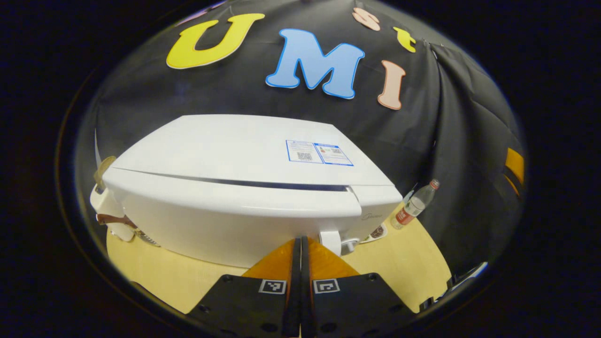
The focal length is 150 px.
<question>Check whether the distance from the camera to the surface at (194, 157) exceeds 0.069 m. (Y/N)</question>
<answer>Y</answer>
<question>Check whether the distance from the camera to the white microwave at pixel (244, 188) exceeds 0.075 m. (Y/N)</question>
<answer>Y</answer>
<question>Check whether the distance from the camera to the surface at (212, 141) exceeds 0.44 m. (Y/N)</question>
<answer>N</answer>
